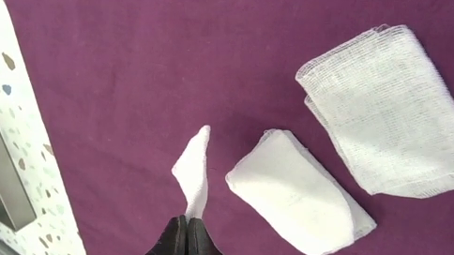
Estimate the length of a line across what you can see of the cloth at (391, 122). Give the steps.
True size ≈ 7.4 cm
Edges: (345, 42), (434, 194)
Size in pixels = √((434 − 345)² + (194 − 42)²) = 176 px
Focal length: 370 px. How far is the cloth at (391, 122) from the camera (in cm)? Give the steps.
Distance from the camera = focal length × true size / size in pixels = 370 × 7.4 / 176 = 15.6 cm
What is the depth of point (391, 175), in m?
0.16
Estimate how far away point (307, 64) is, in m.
0.16
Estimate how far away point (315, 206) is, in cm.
19.3
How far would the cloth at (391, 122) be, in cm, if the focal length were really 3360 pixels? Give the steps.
Distance from the camera = focal length × true size / size in pixels = 3360 × 7.4 / 176 = 141.3 cm
